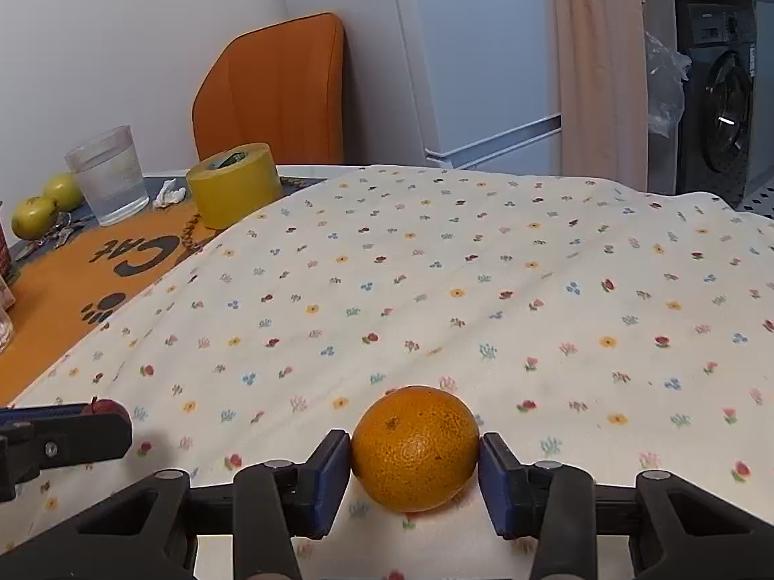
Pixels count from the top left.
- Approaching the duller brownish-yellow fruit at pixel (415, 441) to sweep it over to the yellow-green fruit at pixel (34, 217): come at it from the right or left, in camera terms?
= right
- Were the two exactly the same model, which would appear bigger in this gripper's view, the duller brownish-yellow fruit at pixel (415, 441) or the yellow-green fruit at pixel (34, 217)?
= the duller brownish-yellow fruit
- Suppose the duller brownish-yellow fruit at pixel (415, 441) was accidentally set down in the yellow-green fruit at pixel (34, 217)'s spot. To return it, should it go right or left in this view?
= right
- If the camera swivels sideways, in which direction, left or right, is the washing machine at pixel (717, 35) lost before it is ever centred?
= left
